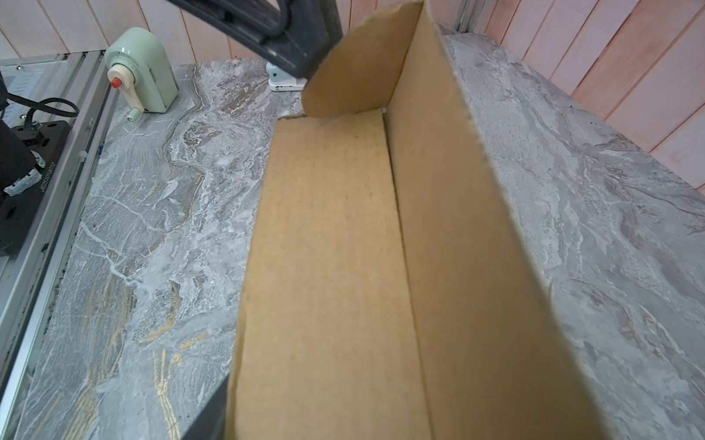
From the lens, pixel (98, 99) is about 41 centimeters away.
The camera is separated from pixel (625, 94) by 47 centimeters.
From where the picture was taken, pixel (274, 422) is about 6 centimeters away.
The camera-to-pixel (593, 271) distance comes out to 31 centimeters.
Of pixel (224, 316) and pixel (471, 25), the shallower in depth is pixel (224, 316).
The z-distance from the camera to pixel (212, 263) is 28 centimeters.
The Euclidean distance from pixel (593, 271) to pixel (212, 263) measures 37 centimeters.
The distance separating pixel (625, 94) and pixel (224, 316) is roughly 62 centimeters.
